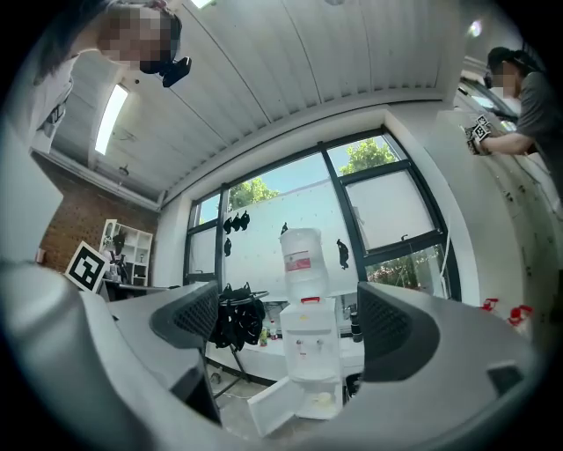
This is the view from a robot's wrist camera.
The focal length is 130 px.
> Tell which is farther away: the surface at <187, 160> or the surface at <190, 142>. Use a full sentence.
From the camera's viewpoint, the farther of the surface at <187, 160> and the surface at <190, 142> is the surface at <187, 160>.
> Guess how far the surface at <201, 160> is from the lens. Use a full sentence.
Along the camera's viewing axis, the surface at <201, 160> is 2.04 meters out.
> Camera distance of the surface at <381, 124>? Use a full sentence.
The surface at <381, 124> lies at roughly 1.29 meters from the camera.
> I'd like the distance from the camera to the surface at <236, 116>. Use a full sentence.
The distance from the camera to the surface at <236, 116> is 1.45 meters.
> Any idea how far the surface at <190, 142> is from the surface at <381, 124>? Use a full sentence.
The surface at <381, 124> lies at a distance from the surface at <190, 142> of about 2.78 meters.
